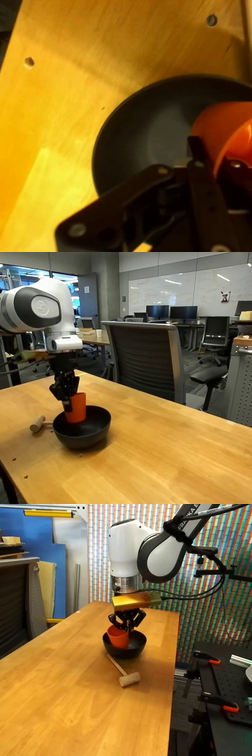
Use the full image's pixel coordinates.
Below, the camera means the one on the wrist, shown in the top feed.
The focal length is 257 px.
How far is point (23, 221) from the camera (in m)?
0.351
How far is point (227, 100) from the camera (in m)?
0.213
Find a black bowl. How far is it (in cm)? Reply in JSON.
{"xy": [159, 137], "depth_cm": 26.9}
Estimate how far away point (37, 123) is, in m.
0.282
